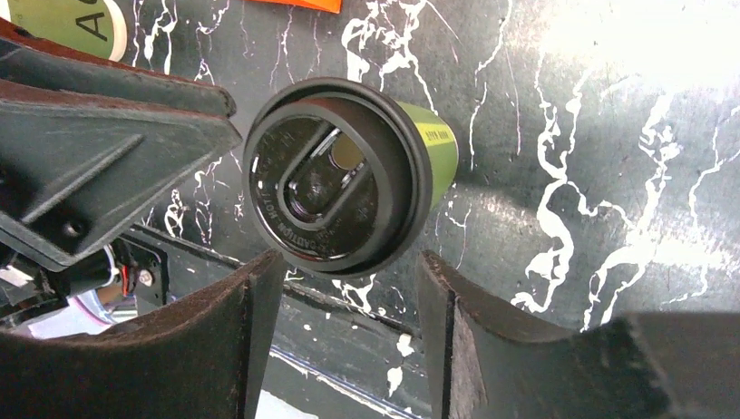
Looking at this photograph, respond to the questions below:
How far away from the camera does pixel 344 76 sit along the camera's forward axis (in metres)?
0.280

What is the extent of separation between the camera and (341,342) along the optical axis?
1.131 feet

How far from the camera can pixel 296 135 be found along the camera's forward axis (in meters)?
0.158

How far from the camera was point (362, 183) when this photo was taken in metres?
0.151

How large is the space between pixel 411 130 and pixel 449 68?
11.7cm

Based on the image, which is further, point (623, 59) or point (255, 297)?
point (623, 59)

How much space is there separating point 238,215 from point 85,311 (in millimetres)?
350

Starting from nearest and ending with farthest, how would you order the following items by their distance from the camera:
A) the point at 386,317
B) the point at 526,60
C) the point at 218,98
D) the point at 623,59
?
1. the point at 218,98
2. the point at 623,59
3. the point at 526,60
4. the point at 386,317

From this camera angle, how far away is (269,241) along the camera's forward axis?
174mm

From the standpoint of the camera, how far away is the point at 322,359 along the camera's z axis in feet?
1.180

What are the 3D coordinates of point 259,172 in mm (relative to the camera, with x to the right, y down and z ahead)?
(-47, -16, 168)

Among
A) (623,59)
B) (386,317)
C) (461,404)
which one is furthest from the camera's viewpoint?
(386,317)

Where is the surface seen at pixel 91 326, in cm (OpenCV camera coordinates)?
(-38.7, 16.1, 53.5)

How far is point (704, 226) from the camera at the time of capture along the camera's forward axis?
20.7cm

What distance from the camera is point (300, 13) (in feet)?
0.932

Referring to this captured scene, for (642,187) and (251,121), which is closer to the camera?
(642,187)

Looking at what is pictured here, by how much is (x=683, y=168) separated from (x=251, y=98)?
0.967 ft

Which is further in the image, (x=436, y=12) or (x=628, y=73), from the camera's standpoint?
(x=436, y=12)

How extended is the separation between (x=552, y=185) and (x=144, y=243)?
16.44 inches

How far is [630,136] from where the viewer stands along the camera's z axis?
213 millimetres

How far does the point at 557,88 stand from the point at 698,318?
8.60 inches

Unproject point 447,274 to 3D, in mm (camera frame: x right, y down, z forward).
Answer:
(22, 19, 114)
